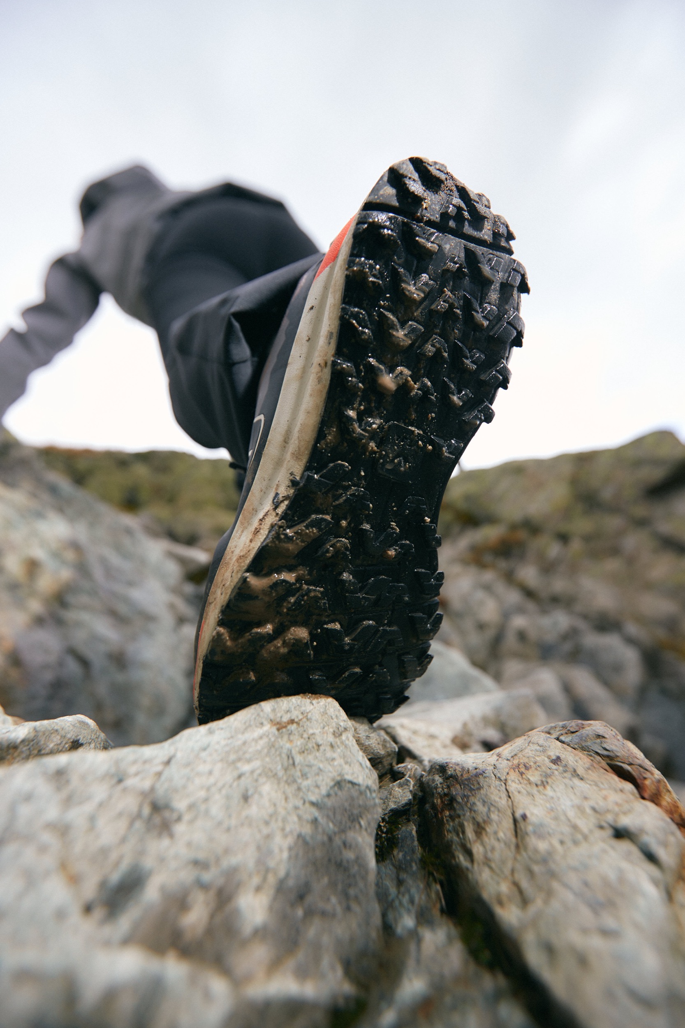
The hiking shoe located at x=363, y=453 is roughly 10.0 centimeters across.
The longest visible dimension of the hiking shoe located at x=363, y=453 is 27.4 centimeters.
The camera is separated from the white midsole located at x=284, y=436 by 29.6 centimeters.
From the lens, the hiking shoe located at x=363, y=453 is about 29.2 centimeters away.
